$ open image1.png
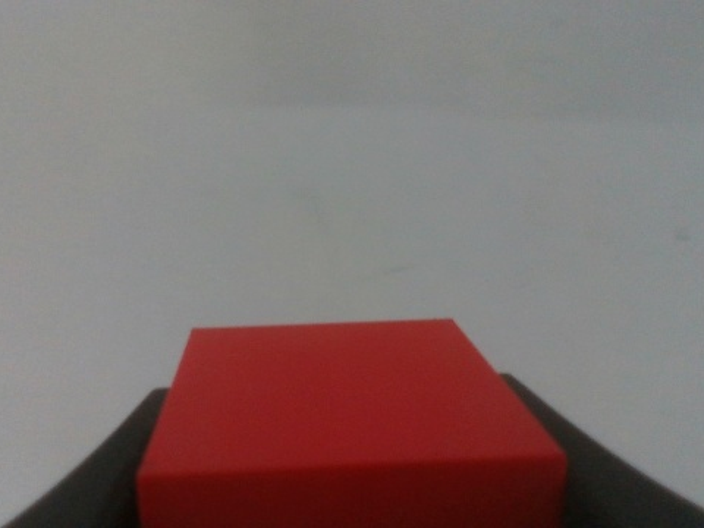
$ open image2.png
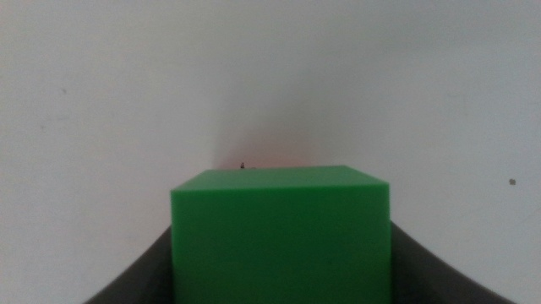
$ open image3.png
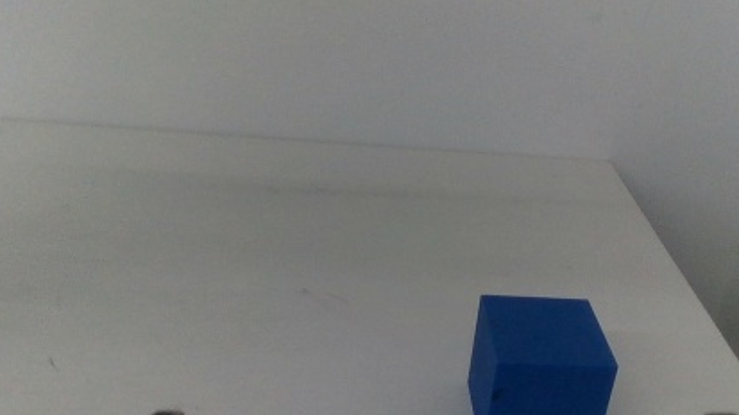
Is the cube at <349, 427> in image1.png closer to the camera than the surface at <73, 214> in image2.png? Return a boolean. true
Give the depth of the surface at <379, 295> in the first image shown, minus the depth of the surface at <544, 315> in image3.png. -116 mm
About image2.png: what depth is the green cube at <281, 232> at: approximately 87 mm
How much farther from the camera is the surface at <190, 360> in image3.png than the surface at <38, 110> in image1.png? 173 mm
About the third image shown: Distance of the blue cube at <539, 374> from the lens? approximately 317 mm
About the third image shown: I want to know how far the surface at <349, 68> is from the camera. approximately 616 mm
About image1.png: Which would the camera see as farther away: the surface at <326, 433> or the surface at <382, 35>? the surface at <382, 35>
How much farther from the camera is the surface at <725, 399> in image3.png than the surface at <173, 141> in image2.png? 213 mm
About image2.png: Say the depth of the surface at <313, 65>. approximately 174 mm
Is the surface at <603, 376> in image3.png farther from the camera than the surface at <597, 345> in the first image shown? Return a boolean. true
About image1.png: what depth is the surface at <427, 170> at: approximately 229 mm
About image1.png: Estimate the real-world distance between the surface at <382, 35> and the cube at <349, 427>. approximately 169 mm
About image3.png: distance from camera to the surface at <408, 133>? approximately 639 mm
